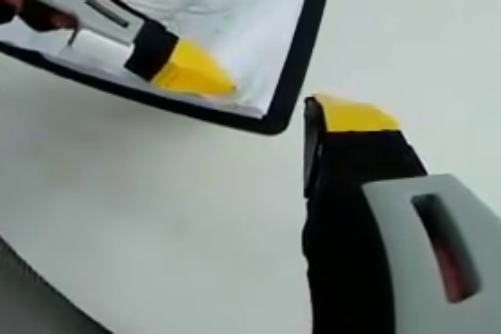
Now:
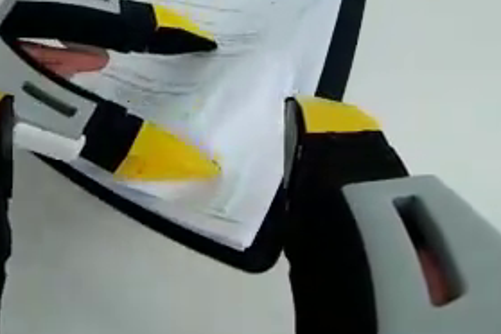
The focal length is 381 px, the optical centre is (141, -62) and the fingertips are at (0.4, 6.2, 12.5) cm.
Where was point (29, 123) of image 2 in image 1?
[93, 30]
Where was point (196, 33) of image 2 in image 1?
out of view
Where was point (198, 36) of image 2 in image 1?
out of view
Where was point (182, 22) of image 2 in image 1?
out of view
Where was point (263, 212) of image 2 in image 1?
[272, 92]
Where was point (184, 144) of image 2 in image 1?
[207, 58]
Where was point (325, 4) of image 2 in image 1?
out of view
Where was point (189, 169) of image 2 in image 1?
[212, 81]
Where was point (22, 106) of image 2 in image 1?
[87, 17]
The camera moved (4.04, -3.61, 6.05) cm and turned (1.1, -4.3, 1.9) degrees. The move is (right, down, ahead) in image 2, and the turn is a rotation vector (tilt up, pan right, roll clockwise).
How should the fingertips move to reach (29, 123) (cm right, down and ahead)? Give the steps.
Match in image 1: (93, 30)
Lens distortion: too large to triangulate
Estimated depth ~ 14.1 cm
Right of the camera ~ -4.7 cm
Down from the camera ~ 7.7 cm
Offset = (right, down, depth) - fingertips = (-4.7, 7.7, 14.1) - (0.4, 6.2, 12.5) = (-5.1, 1.5, 1.6) cm
Would closing now pinch that exact spot? no
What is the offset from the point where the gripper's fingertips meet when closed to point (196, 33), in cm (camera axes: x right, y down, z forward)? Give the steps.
Match in image 1: out of view, so can't triangulate
Estimated depth ~ 23.3 cm
Right of the camera ~ 3.4 cm
Down from the camera ~ 6.0 cm
Offset = (right, down, depth) - fingertips = (3.4, 6.0, 23.3) - (0.4, 6.2, 12.5) = (3.0, -0.2, 10.8) cm
Would closing now pinch that exact spot? no
